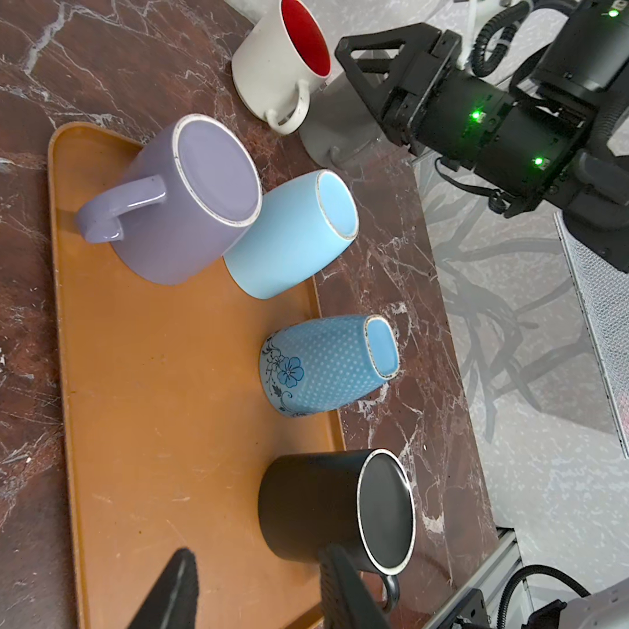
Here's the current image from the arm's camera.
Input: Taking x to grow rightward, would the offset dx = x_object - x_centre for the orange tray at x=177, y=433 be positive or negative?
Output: Negative.
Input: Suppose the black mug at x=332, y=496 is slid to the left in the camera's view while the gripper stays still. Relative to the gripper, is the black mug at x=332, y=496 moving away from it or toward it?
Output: Toward it.
